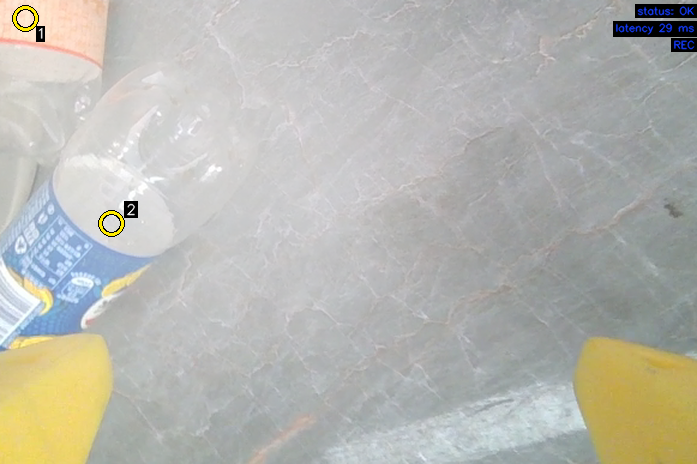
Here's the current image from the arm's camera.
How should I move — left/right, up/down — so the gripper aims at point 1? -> Left 13.3cm and up 4.9cm
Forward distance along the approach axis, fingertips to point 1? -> 13.6cm
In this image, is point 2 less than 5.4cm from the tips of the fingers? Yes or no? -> No
